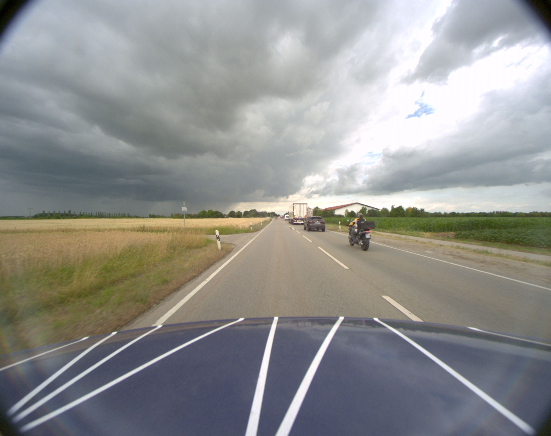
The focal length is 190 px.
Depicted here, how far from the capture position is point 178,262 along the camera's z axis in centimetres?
723

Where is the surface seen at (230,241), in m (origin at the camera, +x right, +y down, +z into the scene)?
(-3.22, 1.52, 13.63)

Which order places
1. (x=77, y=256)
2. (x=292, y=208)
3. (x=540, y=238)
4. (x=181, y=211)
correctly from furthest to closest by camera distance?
1. (x=292, y=208)
2. (x=181, y=211)
3. (x=540, y=238)
4. (x=77, y=256)

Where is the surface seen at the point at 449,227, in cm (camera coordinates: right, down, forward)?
(1807, 78, 2017)

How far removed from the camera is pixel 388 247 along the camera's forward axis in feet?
34.0

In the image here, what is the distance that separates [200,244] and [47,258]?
16.7ft

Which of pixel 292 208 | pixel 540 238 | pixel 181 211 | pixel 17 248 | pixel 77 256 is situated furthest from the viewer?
pixel 292 208

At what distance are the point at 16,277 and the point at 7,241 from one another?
9167 mm

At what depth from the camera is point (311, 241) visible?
12.6 metres

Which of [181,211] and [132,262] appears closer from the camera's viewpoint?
[132,262]

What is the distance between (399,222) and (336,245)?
69.1 feet

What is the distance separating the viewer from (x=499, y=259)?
749 centimetres

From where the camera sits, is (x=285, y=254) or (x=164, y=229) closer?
(x=285, y=254)

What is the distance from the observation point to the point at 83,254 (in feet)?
24.1

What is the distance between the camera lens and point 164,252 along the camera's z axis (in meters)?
7.22

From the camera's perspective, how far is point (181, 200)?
60.9ft

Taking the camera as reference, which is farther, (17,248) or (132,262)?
(17,248)

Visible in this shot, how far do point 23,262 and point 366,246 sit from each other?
11.4 m

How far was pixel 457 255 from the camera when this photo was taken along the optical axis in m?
8.12

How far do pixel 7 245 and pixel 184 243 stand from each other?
8.47 meters

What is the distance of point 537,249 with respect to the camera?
33.6ft

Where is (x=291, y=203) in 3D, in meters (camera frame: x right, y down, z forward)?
(2.73, -2.94, 34.54)

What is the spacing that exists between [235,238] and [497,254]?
15191mm
